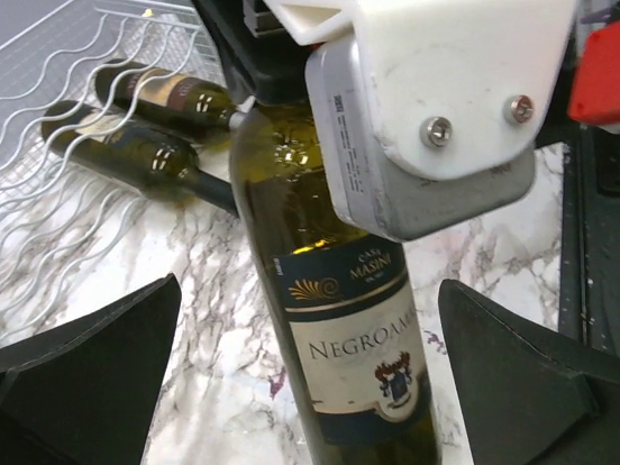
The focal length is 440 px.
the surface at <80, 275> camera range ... 48 centimeters
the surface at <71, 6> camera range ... 55 centimeters
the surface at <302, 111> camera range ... 19 centimeters
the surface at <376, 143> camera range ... 8 centimeters
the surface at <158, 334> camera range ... 13 centimeters
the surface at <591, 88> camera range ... 8 centimeters
